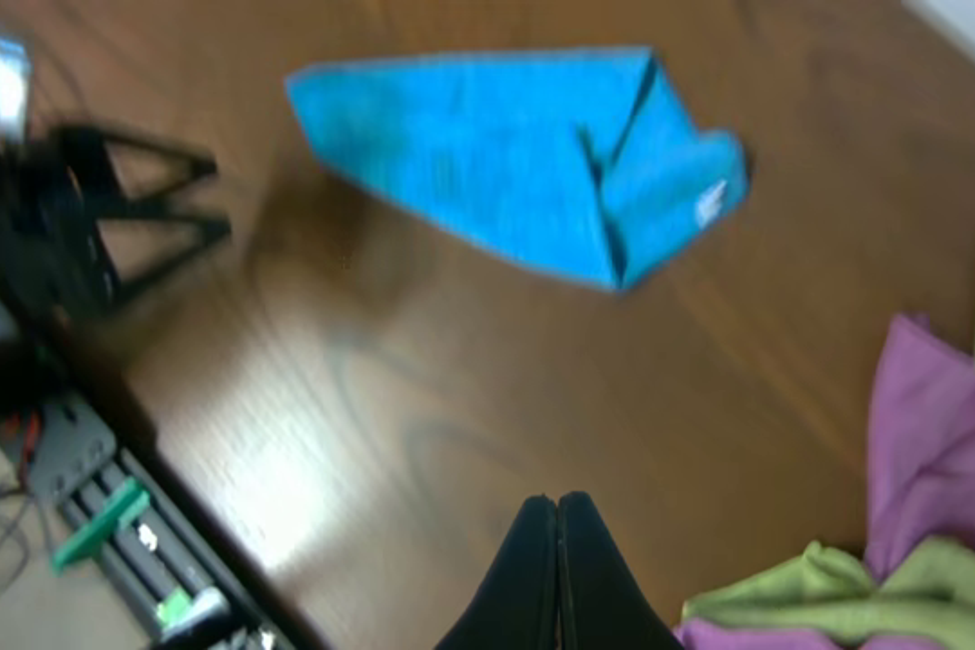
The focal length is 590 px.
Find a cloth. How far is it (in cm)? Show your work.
Location: (540, 150)
Edges: (345, 178), (744, 163)
Size in the image = √((744 - 345)² + (178 - 163)²) = 399 px
Real size ≈ 33.0 cm
Depth = focal length · real size / size in the image = 590 · 33.0 / 399 = 48.8 cm
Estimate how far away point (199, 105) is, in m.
0.51
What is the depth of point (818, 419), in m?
0.46
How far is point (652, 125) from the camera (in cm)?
49.7
